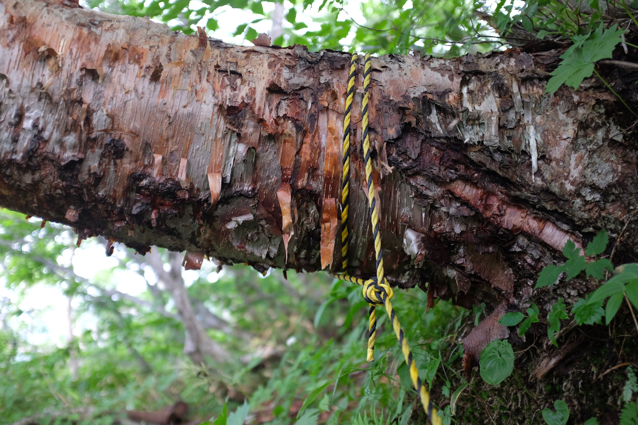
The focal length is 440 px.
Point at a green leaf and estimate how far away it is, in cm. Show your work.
Location: (584, 57)
Endpoints: (545, 92), (617, 27)
Size in pixels = √((617 - 545)² + (92 - 27)²) = 97 px
True size ≈ 12.4 cm
Distance = focal length · true size / size in pixels = 440 · 12.4 / 97 = 56.2 cm
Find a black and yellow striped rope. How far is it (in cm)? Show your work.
Location: (347, 167)
Endpoints: (343, 269), (353, 55)
Size in pixels = √((353 - 343)² + (269 - 55)²) = 214 px
True size ≈ 30.6 cm
Distance = focal length · true size / size in pixels = 440 · 30.6 / 214 = 62.9 cm
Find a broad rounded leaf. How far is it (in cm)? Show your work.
Location: (496, 362)
Endpoints: (490, 384), (502, 341)
Size in pixels = √((502 - 490)² + (384 - 341)²) = 45 px
True size ≈ 6.1 cm
Distance = focal length · true size / size in pixels = 440 · 6.1 / 45 = 59.6 cm
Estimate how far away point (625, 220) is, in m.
0.566
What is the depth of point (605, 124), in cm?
59.6
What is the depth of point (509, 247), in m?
0.620
